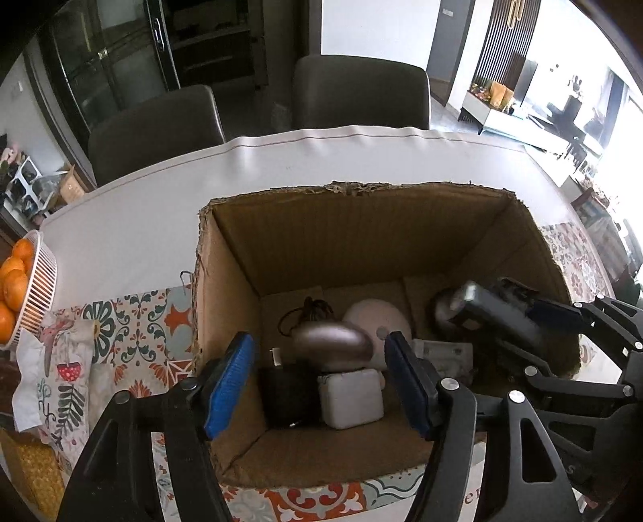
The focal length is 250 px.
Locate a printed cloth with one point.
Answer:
(59,378)

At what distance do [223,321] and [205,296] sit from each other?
2.7cm

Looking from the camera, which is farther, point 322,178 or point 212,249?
point 322,178

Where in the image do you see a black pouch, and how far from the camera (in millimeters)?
(287,396), 180 millimeters

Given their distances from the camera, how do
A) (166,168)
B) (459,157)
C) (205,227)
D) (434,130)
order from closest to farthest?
(205,227)
(166,168)
(459,157)
(434,130)

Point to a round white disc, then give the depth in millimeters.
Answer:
(380, 317), 213 millimeters

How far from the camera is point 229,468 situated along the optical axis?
0.09 m

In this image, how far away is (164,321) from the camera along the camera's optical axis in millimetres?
253

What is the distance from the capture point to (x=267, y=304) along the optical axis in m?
0.25

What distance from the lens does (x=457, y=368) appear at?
0.667ft

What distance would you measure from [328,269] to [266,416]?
14.2 cm

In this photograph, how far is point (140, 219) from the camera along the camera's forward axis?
1.072ft

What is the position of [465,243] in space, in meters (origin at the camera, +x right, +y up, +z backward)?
(0.142, 0.029, -0.208)

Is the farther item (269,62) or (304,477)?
(269,62)

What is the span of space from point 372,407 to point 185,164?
0.48 m

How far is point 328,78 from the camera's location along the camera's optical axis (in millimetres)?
480

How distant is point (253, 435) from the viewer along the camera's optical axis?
0.450 feet

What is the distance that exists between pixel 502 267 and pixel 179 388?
24.8 centimetres

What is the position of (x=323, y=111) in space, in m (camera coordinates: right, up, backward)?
(0.013, 0.415, -0.540)

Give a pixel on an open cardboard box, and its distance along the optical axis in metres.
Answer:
(225, 281), 0.149 metres

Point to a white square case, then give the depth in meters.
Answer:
(351, 396), 0.164 meters

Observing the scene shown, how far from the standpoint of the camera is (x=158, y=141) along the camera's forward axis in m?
0.40
